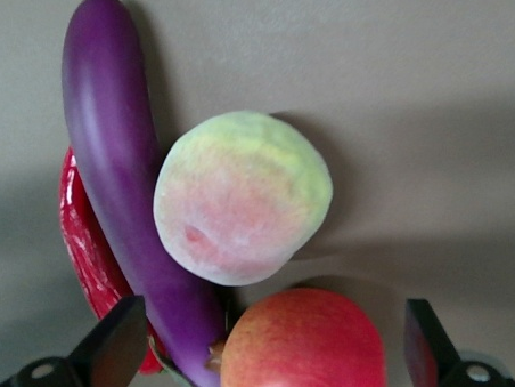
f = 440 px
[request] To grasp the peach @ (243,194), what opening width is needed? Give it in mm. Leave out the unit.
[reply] 73
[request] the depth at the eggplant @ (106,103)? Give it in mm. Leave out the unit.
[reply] 200
